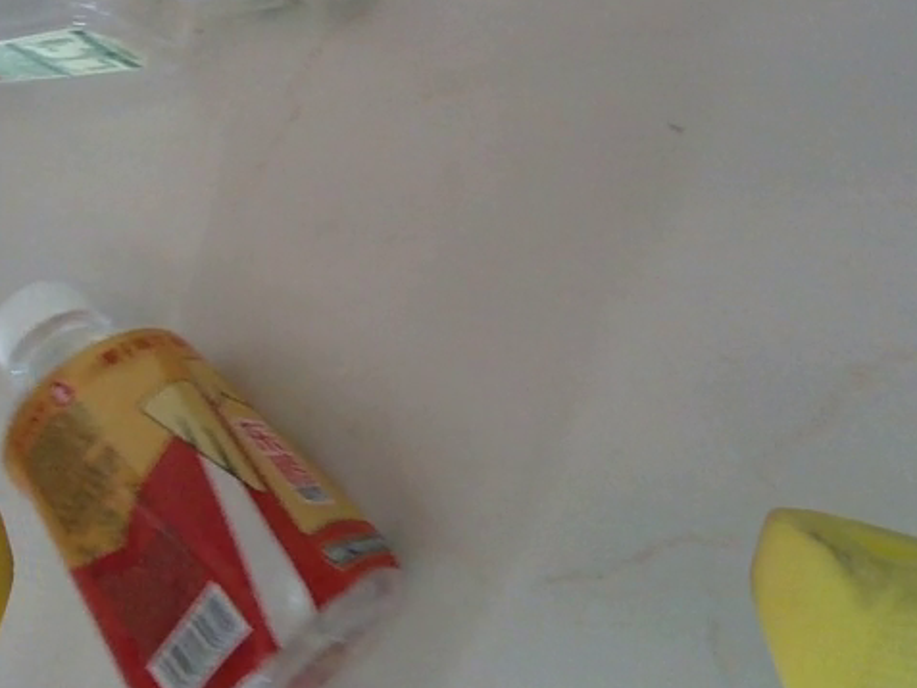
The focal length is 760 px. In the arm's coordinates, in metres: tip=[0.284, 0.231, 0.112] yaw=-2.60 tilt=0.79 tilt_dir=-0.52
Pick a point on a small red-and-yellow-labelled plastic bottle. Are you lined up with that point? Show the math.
Small red-and-yellow-labelled plastic bottle: at (193, 544)
Going straight down, the gripper lands at: (557, 491)
Error right in the picture ~ -0.064 m
Error up in the picture ~ -0.009 m
Picture right, in the arm's axes = (cos(yaw), sin(yaw)) = (cos(-2.60), sin(-2.60)) = (-0.857, -0.516)
Picture up, in the arm's axes = (-sin(yaw), cos(yaw)) = (0.516, -0.857)
Move = error right * picture right + error up * picture up = -0.064 * (-0.857, -0.516) + (-0.009) * (0.516, -0.857) = (0.050, 0.041) m
New position = tip + move = (0.284, 0.231) + (0.050, 0.041) = (0.334, 0.272) m
Distance to move = sqrt(0.050**2 + 0.041**2) = 0.065 m
Lined up (within 0.02 m)? 0.065 >= 0.02, so no
